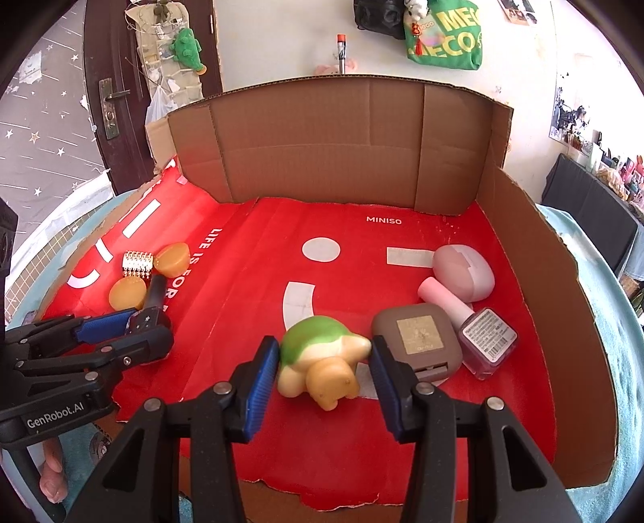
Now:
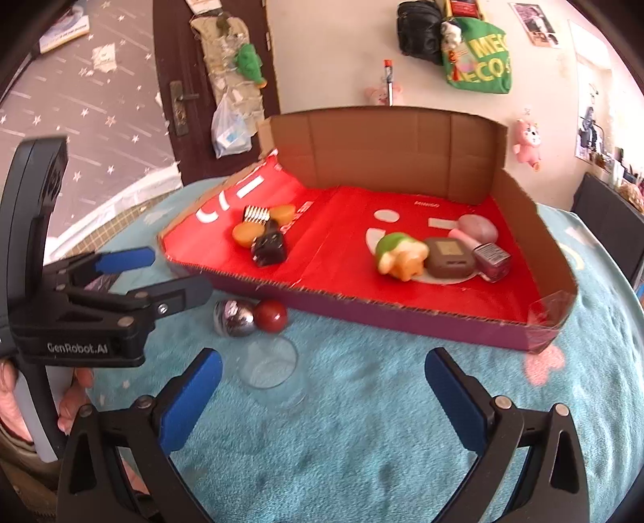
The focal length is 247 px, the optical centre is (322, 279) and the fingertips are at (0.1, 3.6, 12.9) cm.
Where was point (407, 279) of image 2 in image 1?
[331, 406]
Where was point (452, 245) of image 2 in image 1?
[425, 325]
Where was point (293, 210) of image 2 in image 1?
[186, 254]
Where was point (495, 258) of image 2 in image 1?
[495, 347]
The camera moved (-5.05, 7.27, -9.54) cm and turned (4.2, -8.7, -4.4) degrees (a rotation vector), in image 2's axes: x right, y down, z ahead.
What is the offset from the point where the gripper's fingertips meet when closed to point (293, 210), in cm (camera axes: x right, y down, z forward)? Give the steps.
In image 1: (186, 254)
Lens distortion: too large to triangulate
Depth by eye ≈ 30.5 cm
Right of the camera ≈ -3.7 cm
Down from the camera ≈ -8.8 cm
Offset = (right, down, depth) - fingertips = (-3.7, -8.8, 30.5) - (0.1, 3.6, 12.9) = (-3.8, -12.4, 17.6) cm
Between the fingers? no
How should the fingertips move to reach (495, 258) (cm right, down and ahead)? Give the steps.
In image 1: (495, 347)
Lens distortion: too large to triangulate
Depth by eye ≈ 18.7 cm
Right of the camera ≈ 15.9 cm
Down from the camera ≈ -1.9 cm
Offset = (right, down, depth) - fingertips = (15.9, -1.9, 18.7) - (0.1, 3.6, 12.9) = (15.8, -5.5, 5.8) cm
Between the fingers? no
